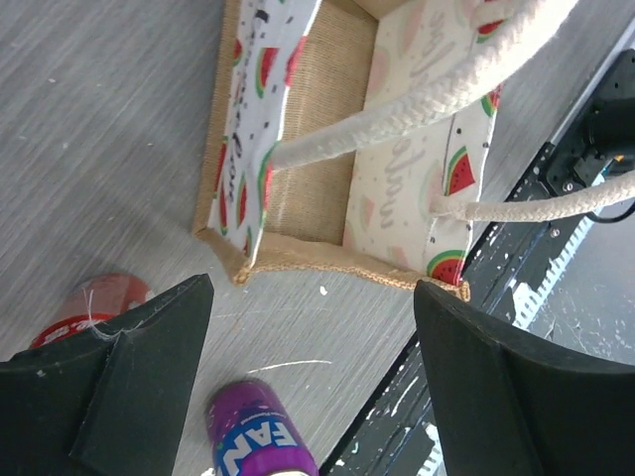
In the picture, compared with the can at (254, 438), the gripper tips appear higher.
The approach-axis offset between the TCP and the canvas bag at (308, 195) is 16.0 cm.
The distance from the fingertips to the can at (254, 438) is 16.4 cm.
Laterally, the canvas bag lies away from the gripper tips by 0.6 cm to the left.
